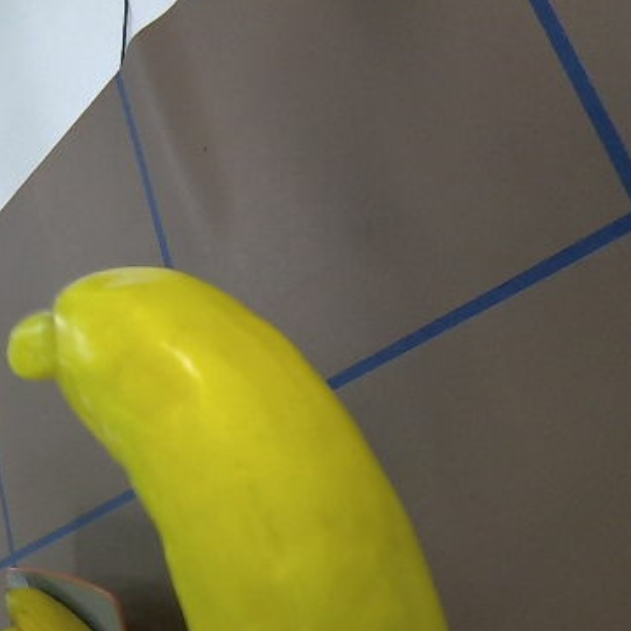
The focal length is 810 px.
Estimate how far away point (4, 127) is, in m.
1.235
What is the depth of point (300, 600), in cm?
12.8
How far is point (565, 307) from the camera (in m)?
0.482
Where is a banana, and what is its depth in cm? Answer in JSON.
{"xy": [300, 575], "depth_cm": 12.8}
